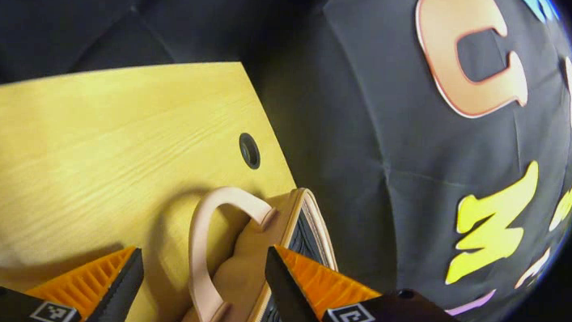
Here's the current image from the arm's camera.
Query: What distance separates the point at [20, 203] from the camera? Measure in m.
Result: about 0.062 m
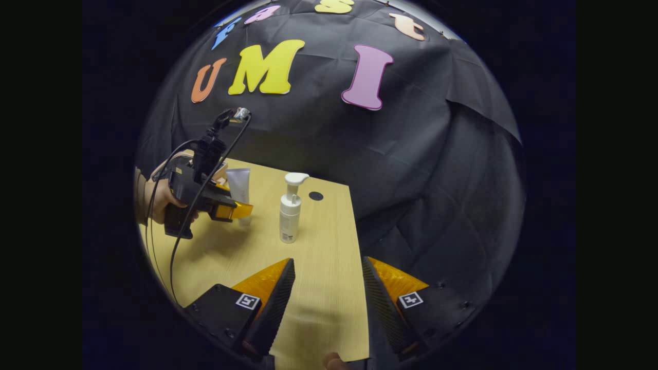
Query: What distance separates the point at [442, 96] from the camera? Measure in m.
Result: about 0.530 m
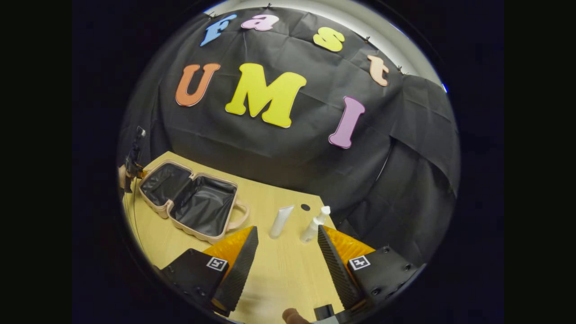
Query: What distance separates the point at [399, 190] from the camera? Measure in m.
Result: about 0.819 m
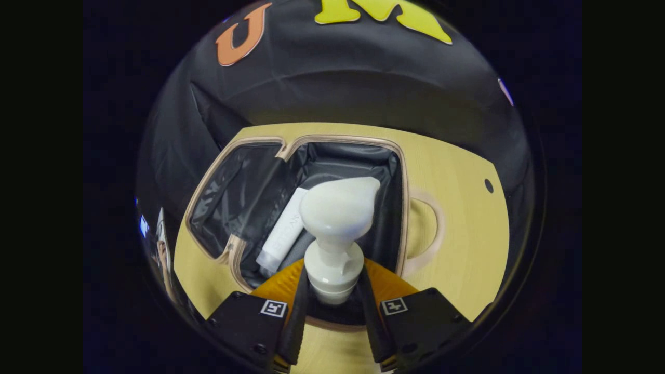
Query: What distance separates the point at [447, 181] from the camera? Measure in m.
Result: about 0.323 m
